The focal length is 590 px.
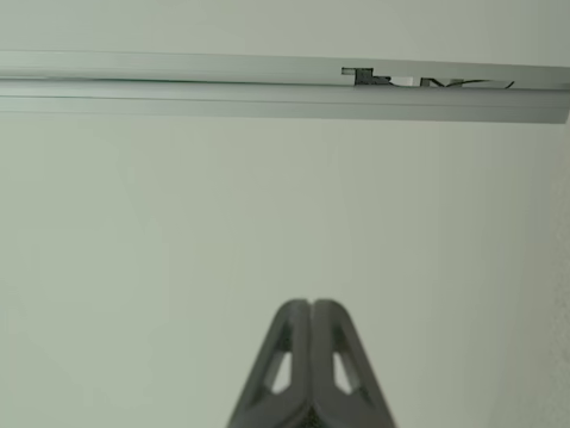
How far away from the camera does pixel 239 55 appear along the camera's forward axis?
676 mm

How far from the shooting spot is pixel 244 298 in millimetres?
836

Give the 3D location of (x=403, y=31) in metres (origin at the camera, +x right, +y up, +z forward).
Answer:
(0.128, 0.195, 0.648)

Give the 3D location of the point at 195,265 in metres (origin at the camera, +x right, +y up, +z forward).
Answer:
(-0.122, -0.069, 0.812)

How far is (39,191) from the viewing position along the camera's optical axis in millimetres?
775

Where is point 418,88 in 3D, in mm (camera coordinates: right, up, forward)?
(152, 142, 682)

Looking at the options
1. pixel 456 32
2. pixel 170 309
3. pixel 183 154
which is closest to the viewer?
pixel 456 32

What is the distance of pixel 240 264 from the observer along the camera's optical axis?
2.647 feet

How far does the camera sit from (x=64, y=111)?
720mm

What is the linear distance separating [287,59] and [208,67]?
3.48 inches

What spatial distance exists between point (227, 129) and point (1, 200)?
319 mm

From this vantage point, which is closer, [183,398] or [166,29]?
[166,29]

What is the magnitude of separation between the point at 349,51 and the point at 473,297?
14.84 inches

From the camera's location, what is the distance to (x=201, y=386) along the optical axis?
3.040ft

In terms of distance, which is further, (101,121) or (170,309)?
(170,309)

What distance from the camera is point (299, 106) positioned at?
2.283ft

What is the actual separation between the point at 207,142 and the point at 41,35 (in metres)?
0.21

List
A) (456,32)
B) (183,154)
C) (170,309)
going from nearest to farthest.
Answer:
1. (456,32)
2. (183,154)
3. (170,309)

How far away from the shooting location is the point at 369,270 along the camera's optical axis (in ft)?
2.61

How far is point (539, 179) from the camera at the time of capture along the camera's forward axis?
27.89 inches

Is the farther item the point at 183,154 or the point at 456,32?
the point at 183,154

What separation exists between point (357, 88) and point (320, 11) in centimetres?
9.3

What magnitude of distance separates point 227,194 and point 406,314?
30.6 centimetres
